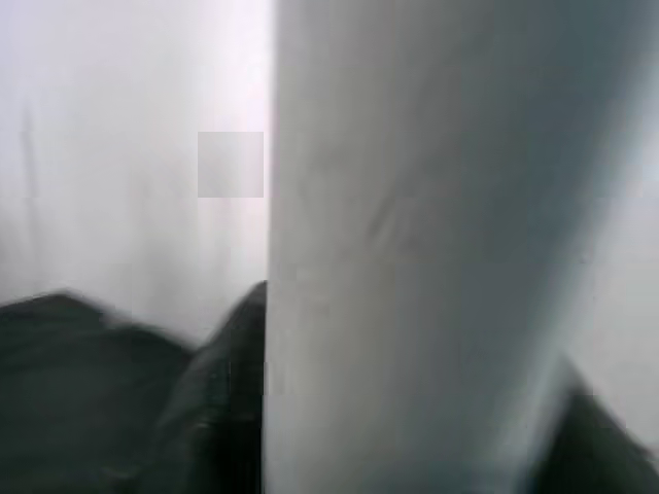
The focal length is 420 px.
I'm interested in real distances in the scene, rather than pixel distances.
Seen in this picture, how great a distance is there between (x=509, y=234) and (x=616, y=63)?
28mm

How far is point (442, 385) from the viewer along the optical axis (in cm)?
5.7

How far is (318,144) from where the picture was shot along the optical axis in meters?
0.063

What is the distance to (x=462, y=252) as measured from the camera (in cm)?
5.5

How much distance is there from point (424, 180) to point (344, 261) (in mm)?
16

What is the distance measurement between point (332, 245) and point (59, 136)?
0.851 m

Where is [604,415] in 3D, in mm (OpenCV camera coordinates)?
(41, 25, 62)

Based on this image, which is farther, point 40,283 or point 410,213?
point 40,283

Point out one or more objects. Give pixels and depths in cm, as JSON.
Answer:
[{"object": "leg", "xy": [412, 268], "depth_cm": 5.6}]

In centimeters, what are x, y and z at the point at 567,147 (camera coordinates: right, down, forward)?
(3.0, -1.2, 5.3)

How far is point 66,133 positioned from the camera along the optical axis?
28.84 inches

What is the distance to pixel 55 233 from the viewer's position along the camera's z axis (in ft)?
2.528

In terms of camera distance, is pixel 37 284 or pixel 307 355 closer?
pixel 307 355

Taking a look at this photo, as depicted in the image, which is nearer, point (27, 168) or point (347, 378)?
point (347, 378)

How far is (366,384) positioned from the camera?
2.30 inches

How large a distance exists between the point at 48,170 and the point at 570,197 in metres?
0.892

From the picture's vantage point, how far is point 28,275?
81.3cm

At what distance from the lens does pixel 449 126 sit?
0.052 m
